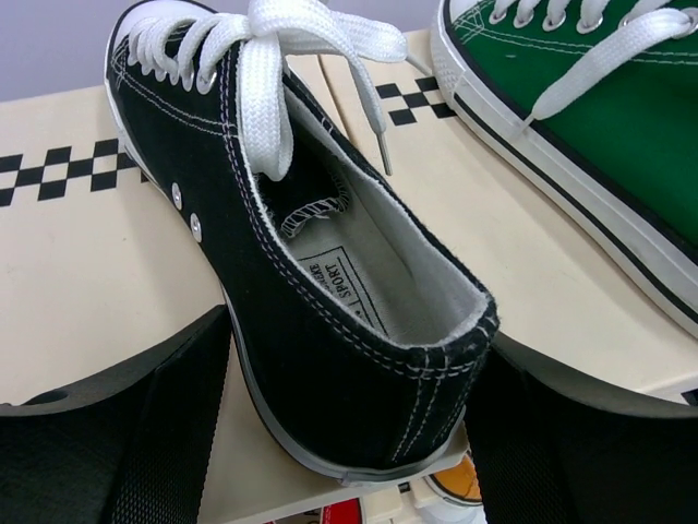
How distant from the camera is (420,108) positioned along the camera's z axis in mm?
233

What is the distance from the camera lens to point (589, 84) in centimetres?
15.6

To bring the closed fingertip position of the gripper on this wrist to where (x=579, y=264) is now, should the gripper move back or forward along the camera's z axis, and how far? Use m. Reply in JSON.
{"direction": "forward", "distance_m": 0.021}

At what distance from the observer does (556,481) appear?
0.073 m

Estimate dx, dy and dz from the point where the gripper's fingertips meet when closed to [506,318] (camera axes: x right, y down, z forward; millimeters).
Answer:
(61, 2, 8)

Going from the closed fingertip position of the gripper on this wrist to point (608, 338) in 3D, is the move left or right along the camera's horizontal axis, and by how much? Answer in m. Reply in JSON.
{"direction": "right", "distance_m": 0.095}

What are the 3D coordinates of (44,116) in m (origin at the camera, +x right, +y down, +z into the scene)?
(-0.172, -0.083, 0.239)

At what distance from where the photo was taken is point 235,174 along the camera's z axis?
101mm

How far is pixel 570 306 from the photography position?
0.159 m

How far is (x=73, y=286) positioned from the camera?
0.175m

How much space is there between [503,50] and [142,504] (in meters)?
0.219

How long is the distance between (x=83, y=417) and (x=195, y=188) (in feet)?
0.258

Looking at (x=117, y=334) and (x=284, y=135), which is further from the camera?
(x=117, y=334)

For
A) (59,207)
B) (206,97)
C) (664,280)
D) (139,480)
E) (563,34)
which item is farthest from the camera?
(59,207)

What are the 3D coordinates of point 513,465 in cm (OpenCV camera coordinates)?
(3.5, 4.3, 9.1)

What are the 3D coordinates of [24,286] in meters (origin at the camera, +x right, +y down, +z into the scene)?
(-0.135, 0.009, 0.176)

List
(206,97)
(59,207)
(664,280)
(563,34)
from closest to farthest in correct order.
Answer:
(206,97)
(664,280)
(563,34)
(59,207)

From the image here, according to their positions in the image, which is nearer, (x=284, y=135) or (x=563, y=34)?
(x=284, y=135)

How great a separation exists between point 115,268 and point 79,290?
16 mm

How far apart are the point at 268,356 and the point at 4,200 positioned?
7.23 inches

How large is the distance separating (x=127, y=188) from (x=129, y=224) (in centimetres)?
2.5

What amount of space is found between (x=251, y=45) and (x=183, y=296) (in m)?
0.104

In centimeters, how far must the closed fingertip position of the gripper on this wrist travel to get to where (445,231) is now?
6.4

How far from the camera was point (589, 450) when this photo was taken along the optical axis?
2.48 inches

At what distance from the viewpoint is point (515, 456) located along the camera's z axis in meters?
0.090

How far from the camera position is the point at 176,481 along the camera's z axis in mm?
94

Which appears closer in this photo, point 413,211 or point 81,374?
point 81,374
